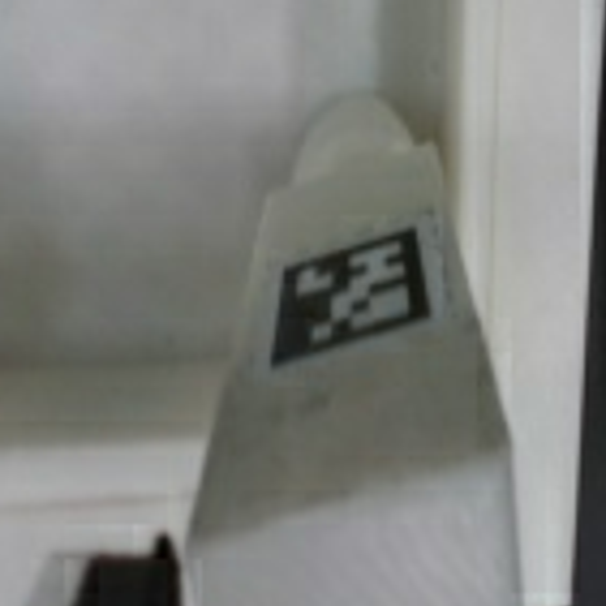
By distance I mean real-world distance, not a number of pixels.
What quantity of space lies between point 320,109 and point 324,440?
89 mm

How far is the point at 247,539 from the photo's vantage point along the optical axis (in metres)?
0.07

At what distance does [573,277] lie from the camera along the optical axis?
135 mm

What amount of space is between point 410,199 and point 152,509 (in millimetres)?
70

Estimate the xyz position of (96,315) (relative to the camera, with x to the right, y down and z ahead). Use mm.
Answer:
(-48, 1, 166)

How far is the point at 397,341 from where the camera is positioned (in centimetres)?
8.2

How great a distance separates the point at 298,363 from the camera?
85mm

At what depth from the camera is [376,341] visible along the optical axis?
0.08 m

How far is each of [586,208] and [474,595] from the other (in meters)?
0.08

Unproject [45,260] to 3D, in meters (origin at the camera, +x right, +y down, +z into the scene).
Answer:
(-0.058, -0.006, 0.164)

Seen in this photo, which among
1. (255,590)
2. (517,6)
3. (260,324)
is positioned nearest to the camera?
(255,590)

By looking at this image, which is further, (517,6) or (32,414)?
(32,414)

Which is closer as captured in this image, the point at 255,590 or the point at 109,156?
the point at 255,590

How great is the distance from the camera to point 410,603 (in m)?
0.07

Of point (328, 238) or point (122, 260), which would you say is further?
point (122, 260)

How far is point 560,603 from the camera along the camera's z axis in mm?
149

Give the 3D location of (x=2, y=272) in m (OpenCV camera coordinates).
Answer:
(-0.068, -0.004, 0.164)

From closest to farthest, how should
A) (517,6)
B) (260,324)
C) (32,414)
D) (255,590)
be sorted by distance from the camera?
(255,590) < (260,324) < (517,6) < (32,414)

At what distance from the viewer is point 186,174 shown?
0.16m

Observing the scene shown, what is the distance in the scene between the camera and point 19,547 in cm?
14.7

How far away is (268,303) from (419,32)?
0.07 meters

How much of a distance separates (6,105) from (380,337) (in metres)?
0.11

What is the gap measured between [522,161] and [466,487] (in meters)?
0.08
